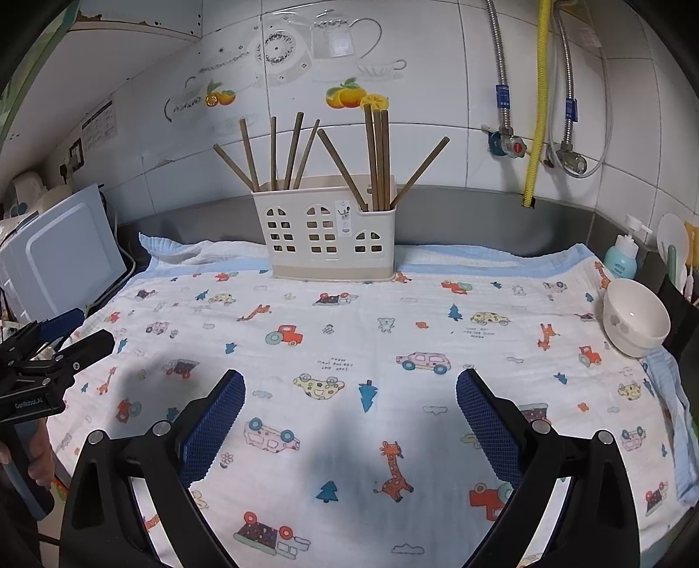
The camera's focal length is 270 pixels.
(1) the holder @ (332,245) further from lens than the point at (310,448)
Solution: Yep
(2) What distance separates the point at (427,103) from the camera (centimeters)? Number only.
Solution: 33.4
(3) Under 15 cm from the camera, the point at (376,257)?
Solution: Nope
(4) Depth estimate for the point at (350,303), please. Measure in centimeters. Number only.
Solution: 35.0
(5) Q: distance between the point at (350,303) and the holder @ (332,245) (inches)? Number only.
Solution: 3.3
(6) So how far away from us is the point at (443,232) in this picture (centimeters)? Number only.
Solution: 44.3
